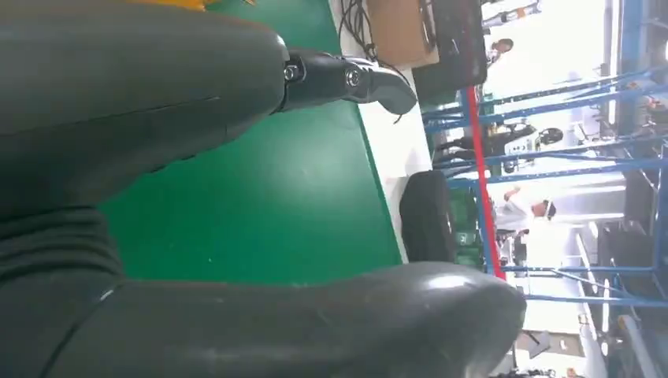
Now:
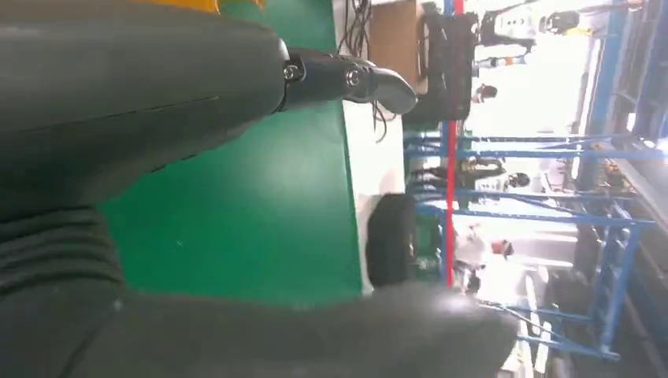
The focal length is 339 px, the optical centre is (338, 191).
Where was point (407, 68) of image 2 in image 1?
[414, 40]
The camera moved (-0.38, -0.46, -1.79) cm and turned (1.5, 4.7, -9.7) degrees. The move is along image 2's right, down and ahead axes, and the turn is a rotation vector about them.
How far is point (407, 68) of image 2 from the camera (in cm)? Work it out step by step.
Same point in image 1: (414, 40)
Lens distortion: small
With the camera's turn undone = (414, 40) rotated by (-1.5, -4.7, 9.7) degrees = (408, 65)
Disparity in y = 65 − 68 = -3 px, too small to triangulate
Depth ≈ 82.3 cm
